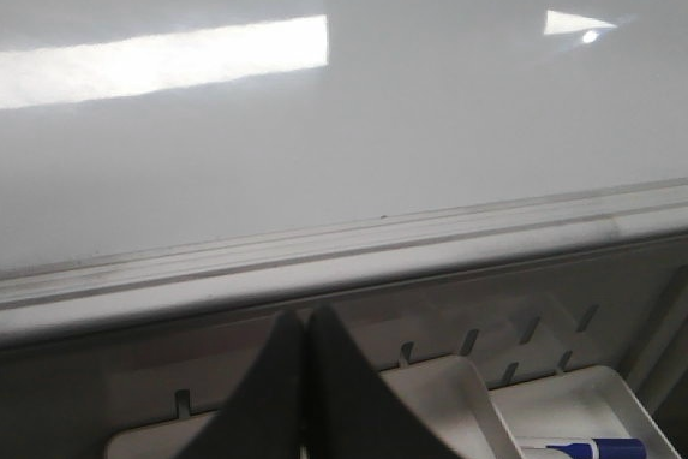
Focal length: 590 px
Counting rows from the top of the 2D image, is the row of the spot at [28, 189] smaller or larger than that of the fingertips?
smaller

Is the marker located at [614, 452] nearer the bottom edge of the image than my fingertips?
yes

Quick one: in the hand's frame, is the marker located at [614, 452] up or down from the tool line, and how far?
down 7.4 inches

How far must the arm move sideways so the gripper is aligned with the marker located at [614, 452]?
right 7.0 inches

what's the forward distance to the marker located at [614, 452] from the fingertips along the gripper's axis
roughly 6.5 inches

